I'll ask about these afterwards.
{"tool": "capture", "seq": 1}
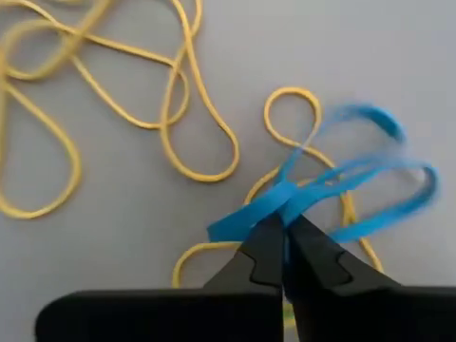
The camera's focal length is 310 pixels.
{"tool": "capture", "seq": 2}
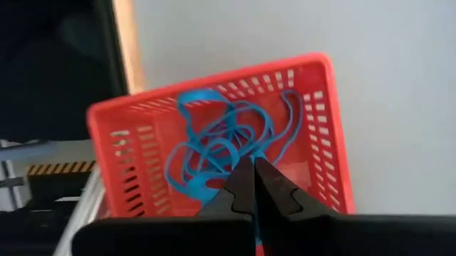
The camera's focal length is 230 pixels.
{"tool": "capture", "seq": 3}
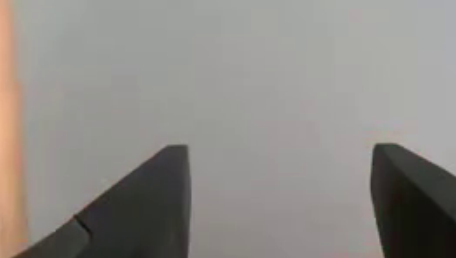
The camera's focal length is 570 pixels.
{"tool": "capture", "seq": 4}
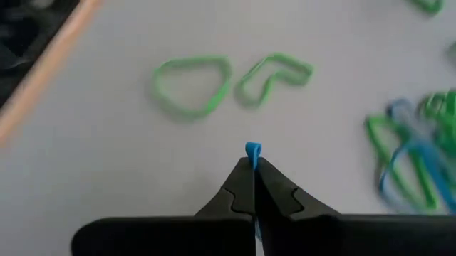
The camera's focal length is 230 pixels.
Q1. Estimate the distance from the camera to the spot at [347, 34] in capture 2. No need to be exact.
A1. roughly 16 centimeters

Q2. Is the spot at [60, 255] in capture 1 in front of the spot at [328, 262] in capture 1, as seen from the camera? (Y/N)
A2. N

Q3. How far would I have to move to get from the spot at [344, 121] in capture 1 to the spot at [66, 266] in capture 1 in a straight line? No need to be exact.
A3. roughly 13 centimeters

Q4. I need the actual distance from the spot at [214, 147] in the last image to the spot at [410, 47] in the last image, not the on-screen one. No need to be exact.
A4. roughly 22 centimeters

